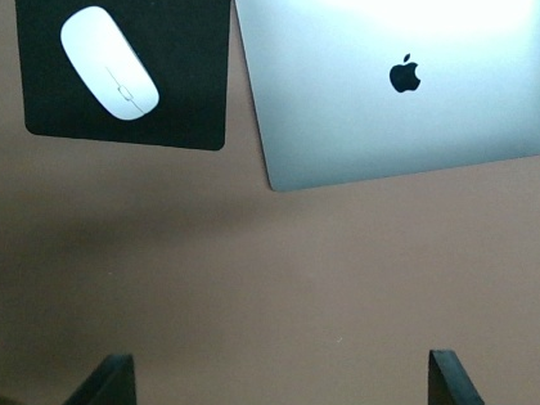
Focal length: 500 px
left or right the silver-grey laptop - Right.
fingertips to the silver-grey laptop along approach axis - 34.4 cm.
